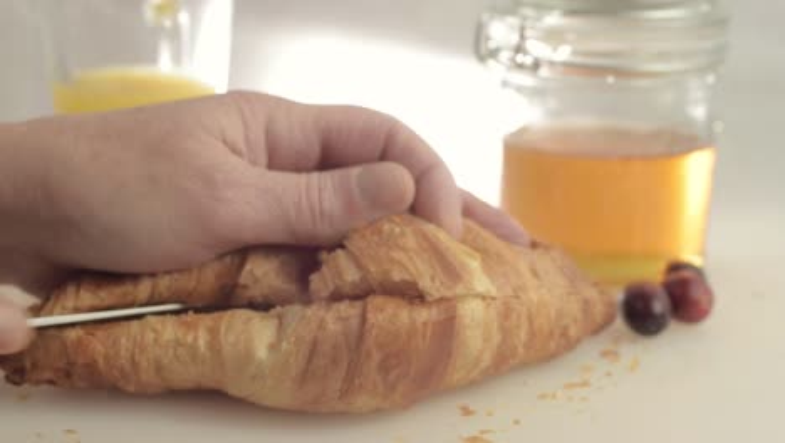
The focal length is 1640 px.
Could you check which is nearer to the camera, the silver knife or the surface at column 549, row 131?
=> silver knife
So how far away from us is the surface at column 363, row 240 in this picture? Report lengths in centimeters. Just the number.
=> 49.8
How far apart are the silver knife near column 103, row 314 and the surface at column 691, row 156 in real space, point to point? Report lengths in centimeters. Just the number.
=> 24.5
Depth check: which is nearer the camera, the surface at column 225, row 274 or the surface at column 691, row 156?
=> surface at column 225, row 274
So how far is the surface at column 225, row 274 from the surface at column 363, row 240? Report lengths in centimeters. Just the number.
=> 4.5
